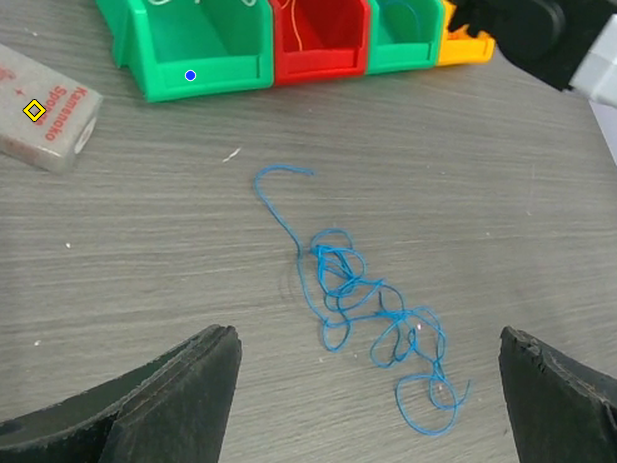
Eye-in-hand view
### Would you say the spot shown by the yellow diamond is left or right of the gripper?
left

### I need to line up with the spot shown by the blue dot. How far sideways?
left 151 mm

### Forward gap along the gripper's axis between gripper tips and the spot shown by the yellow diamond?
roughly 231 mm

